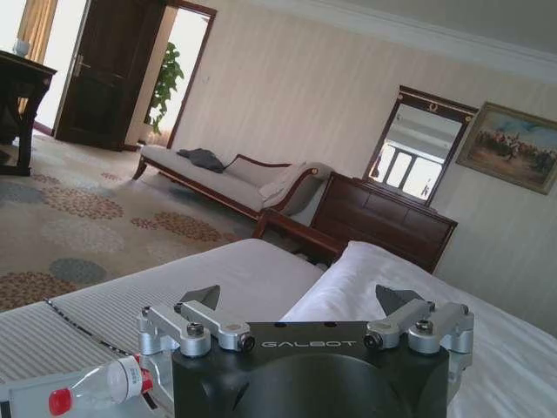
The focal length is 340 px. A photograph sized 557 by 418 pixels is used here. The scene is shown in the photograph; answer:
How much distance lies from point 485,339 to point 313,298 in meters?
0.52

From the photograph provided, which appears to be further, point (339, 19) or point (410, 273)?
point (339, 19)

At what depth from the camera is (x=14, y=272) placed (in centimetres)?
144.2

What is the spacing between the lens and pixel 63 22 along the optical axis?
145.92 inches

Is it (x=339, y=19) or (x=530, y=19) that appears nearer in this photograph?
(x=530, y=19)

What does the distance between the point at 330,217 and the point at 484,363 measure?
7.962 feet

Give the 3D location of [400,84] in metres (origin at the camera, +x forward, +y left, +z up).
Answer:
(3.369, -1.188, 1.274)

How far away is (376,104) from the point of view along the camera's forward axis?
345.6 cm

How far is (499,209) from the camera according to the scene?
3.14m

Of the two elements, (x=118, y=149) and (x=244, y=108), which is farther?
(x=118, y=149)

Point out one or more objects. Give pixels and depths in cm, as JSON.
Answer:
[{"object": "plastic bottle", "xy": [97, 388], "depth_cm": 49.9}]

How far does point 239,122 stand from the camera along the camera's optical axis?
12.953ft

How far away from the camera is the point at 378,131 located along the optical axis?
346.1 centimetres

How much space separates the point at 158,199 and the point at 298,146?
1552 millimetres

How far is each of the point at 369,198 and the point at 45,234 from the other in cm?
242.7

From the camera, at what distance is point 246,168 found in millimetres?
3821

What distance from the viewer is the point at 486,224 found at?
3182 millimetres

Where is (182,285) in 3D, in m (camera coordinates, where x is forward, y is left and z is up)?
(0.979, 0.279, -0.203)
